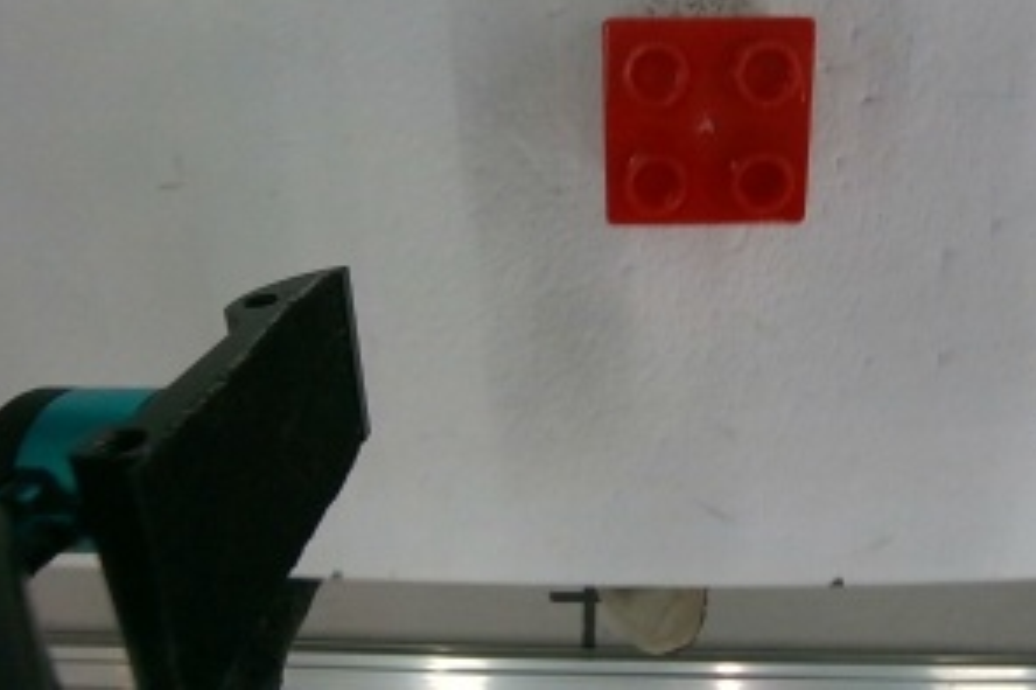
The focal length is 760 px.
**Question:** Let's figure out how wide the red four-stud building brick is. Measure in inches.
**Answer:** 1.2 inches

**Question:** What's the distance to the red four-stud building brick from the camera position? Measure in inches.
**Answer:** 4.6 inches

